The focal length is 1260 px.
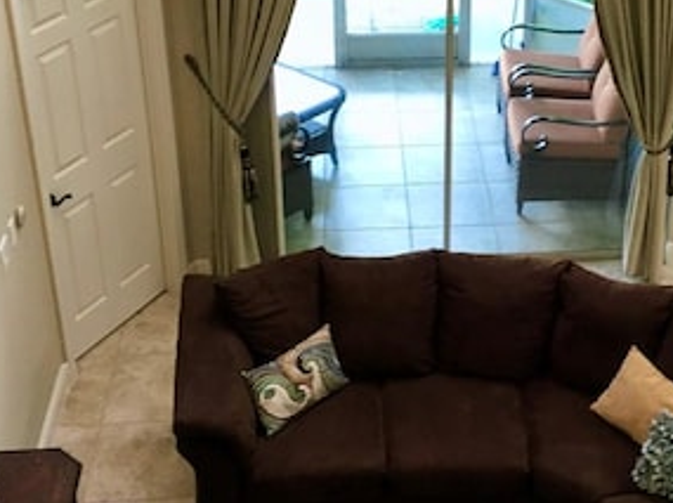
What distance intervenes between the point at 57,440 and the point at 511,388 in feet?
6.94

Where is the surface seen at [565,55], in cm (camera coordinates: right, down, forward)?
(124, -107, 678)

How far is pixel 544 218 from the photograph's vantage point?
23.6ft

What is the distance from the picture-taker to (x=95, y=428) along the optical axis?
240 inches

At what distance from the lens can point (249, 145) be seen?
6777 millimetres

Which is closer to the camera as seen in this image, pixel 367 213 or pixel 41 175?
pixel 41 175

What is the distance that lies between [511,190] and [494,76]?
0.68 meters

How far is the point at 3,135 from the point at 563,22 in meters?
2.95

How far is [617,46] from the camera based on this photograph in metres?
6.32

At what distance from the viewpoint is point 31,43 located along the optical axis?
5.65 meters

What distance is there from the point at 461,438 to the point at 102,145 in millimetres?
2358

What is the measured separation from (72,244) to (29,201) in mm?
519

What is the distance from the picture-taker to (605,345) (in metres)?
5.40

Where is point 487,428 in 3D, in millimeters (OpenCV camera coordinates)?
(633, 743, 5279)

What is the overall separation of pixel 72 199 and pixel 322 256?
1306mm

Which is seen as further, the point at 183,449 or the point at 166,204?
the point at 166,204

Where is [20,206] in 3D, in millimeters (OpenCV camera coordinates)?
(-1350, -195, 5661)

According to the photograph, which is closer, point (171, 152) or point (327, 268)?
point (327, 268)

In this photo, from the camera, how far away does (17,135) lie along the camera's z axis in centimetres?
563

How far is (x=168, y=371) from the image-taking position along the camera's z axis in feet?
21.2

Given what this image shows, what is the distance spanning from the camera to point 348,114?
275 inches
